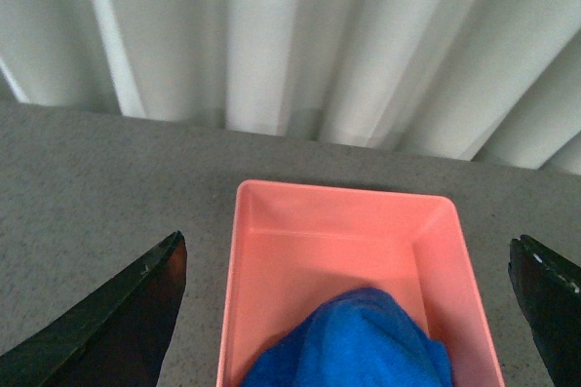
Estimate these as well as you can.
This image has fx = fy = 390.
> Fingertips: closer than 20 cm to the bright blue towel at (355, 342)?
no
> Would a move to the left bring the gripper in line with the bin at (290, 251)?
yes
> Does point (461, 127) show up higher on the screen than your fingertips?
Yes.
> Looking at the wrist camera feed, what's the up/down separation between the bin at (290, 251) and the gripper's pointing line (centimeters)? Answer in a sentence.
Moving 27.1 cm down aligns it.
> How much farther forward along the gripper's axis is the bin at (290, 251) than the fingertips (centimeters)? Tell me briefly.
28.3 cm ahead.
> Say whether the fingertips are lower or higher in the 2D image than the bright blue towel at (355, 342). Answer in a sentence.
The fingertips are higher in the 2D image.
